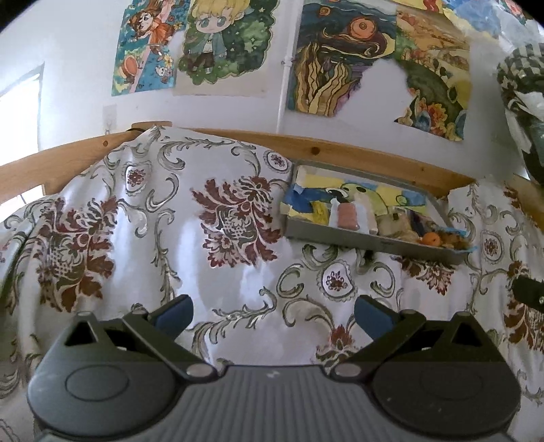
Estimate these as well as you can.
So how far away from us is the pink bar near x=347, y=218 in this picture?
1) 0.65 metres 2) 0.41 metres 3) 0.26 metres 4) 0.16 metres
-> 2) 0.41 metres
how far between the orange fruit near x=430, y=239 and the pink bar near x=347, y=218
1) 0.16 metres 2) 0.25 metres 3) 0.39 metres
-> 1) 0.16 metres
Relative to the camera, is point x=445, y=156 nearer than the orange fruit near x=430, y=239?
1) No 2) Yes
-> 1) No
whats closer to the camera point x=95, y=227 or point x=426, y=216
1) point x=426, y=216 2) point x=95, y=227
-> 2) point x=95, y=227
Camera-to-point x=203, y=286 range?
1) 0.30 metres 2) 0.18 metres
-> 1) 0.30 metres
